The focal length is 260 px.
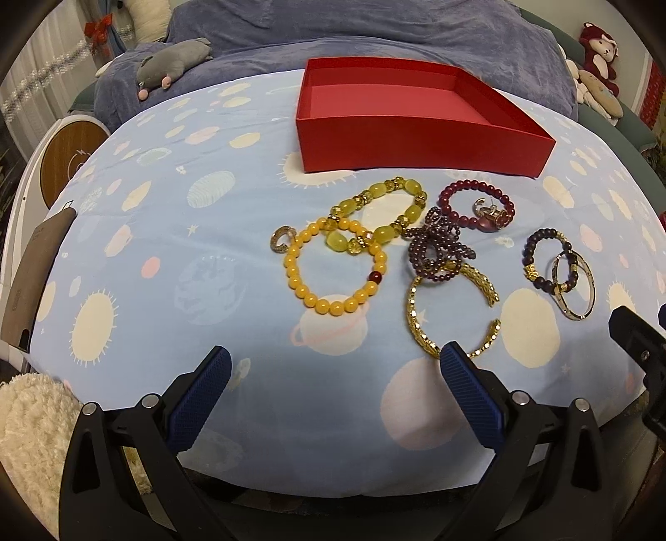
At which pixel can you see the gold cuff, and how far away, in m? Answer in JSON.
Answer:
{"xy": [450, 308], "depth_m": 0.132}

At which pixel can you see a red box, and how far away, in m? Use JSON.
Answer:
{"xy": [416, 137], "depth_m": 0.168}

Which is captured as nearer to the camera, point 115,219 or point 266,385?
point 266,385

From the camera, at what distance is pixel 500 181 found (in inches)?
7.44

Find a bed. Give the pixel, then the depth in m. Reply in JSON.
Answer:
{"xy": [175, 258], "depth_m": 0.160}

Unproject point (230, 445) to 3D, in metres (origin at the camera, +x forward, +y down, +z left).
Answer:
(0.098, 0.087, 0.051)

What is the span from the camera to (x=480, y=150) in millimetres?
174

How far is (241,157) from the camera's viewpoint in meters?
0.22

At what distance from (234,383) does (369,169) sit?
181 millimetres

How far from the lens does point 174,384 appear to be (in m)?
0.07

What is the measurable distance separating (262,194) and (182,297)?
97 mm

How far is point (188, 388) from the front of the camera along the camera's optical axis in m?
0.07

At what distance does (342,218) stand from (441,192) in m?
0.08

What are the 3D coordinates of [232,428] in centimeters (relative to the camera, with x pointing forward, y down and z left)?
(10.3, 7.9, 5.1)

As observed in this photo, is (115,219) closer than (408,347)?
No

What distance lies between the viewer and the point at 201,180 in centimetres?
20.6

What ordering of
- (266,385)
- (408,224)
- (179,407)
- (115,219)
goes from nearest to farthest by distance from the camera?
(179,407) → (266,385) → (408,224) → (115,219)

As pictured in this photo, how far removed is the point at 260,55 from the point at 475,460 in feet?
3.90

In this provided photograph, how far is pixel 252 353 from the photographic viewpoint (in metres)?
0.12

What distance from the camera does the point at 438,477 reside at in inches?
3.35
